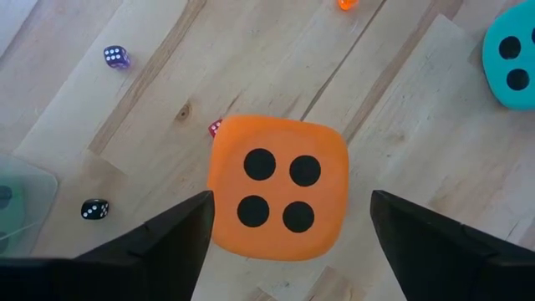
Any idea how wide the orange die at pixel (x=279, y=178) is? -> Around 7.6 centimeters
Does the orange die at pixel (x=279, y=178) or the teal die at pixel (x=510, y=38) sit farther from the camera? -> The teal die
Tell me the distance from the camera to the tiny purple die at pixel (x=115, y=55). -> Around 20.4 centimeters
